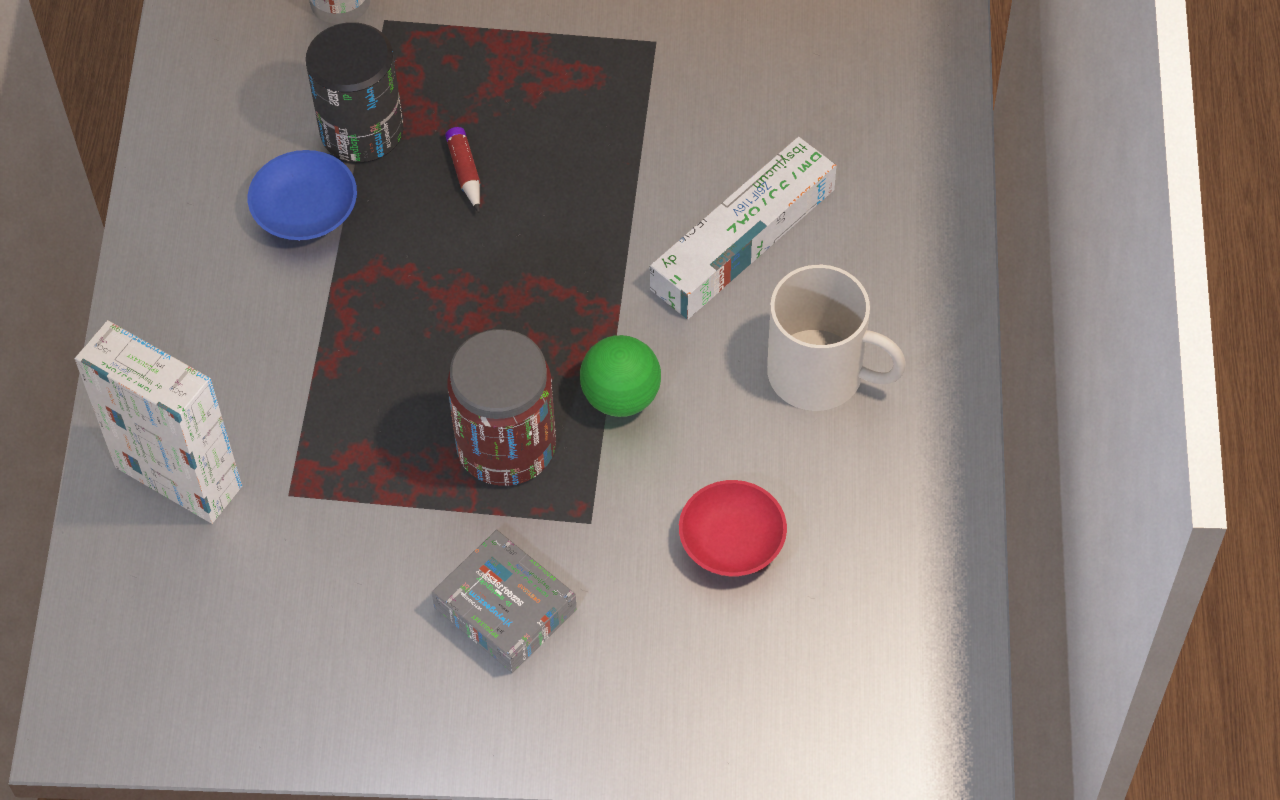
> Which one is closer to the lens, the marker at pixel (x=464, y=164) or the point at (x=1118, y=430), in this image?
point at (x=1118, y=430)
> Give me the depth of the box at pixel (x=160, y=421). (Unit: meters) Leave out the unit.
2.04
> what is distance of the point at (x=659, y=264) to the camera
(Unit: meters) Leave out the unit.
2.23
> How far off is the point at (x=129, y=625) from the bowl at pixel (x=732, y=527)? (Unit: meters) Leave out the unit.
0.49
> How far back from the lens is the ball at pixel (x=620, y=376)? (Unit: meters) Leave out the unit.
2.15
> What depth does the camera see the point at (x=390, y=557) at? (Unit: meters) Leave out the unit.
2.14
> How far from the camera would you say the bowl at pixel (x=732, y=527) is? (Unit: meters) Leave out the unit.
2.15
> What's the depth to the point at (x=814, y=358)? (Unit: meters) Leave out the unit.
2.13
